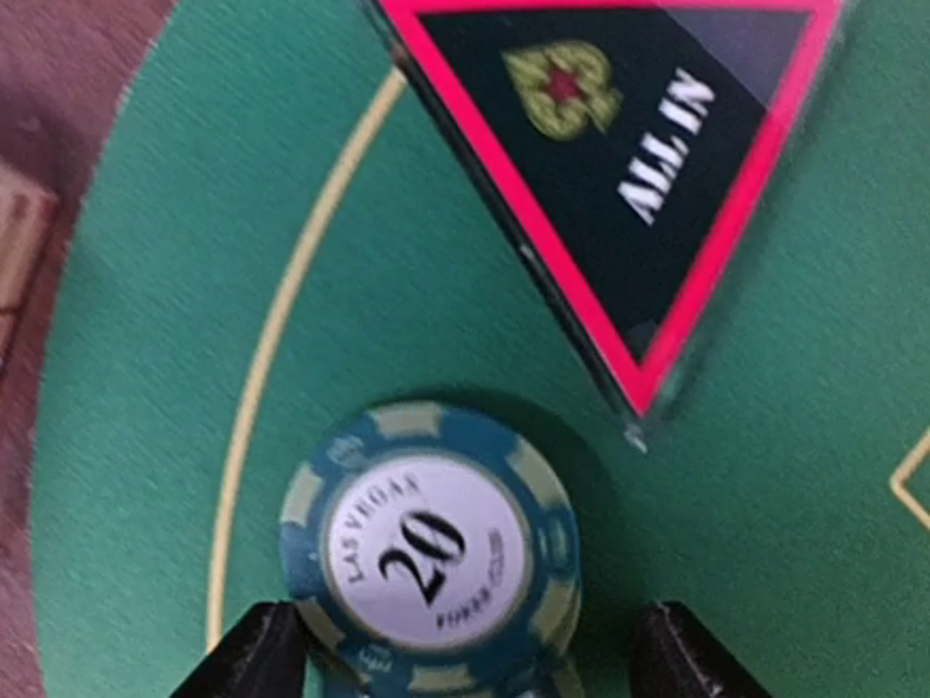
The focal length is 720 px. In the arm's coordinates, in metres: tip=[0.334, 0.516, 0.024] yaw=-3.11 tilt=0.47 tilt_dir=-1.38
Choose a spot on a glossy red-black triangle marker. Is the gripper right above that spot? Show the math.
Glossy red-black triangle marker: pixel (637, 179)
Where the gripper would land: (467, 645)
Error right in the picture ≈ 0.023 m
Error up in the picture ≈ 0.063 m
Picture right, in the arm's axes = (cos(yaw), sin(yaw)) = (cos(-3.11), sin(-3.11)) = (-1.000, -0.032)
Picture up, in the arm's axes = (-sin(yaw), cos(yaw)) = (0.032, -1.000)
Move = error right · picture right + error up · picture up = 0.023 · (-1.000, -0.032) + 0.063 · (0.032, -1.000) = (-0.021, -0.064) m
New position = tip + move = (0.334, 0.516) + (-0.021, -0.064) = (0.313, 0.452) m
Length of the move = √((-0.021)² + (-0.064)²) = 0.067 m
Lined up (within 0.02 m)? 0.067 ≥ 0.02, so no
